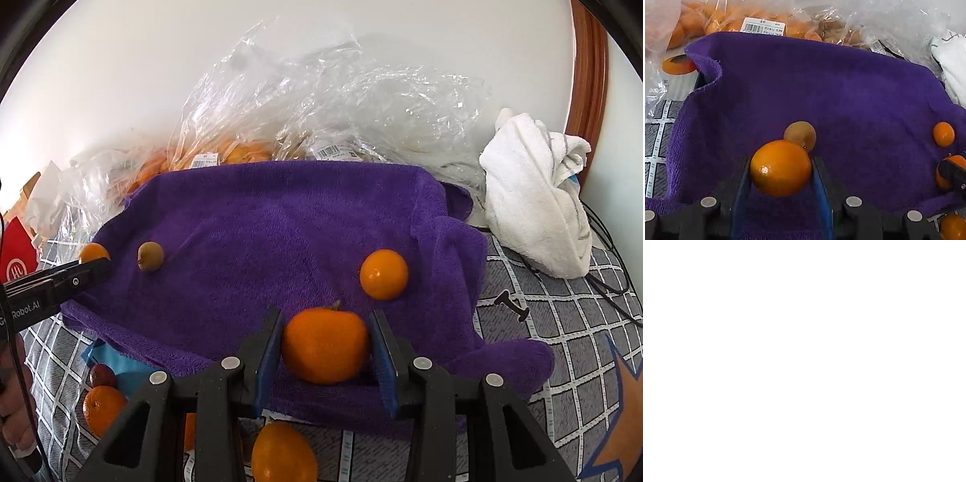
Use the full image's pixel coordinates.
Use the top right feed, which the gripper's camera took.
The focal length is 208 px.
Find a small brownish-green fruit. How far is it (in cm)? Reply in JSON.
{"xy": [800, 135], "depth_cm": 15.6}
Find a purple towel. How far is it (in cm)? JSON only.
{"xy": [834, 92], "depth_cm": 23.0}
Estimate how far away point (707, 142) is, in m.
0.15
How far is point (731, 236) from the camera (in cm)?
6.4
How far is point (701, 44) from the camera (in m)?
0.20
